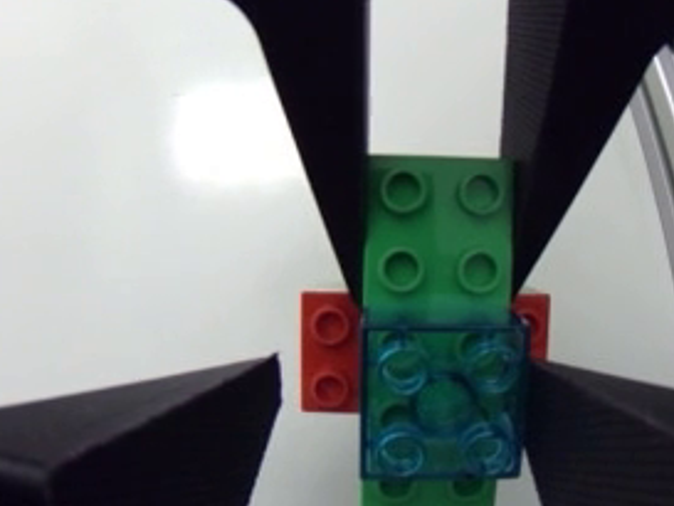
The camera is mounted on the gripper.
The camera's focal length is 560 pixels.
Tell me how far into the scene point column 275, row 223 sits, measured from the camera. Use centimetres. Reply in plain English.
Looking through the camera, point column 275, row 223 is about 27.5 centimetres away.

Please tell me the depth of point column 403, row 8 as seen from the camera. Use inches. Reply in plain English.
Point column 403, row 8 lies at roughly 12.5 inches from the camera.

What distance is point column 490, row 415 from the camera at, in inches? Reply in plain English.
The distance from the camera to point column 490, row 415 is 4.0 inches.

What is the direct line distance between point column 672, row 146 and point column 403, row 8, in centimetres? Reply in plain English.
The direct distance between point column 672, row 146 and point column 403, row 8 works out to 17.9 centimetres.

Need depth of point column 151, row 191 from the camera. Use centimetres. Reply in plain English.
Seen from the camera, point column 151, row 191 lies at a depth of 27.9 centimetres.

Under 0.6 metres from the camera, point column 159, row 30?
yes

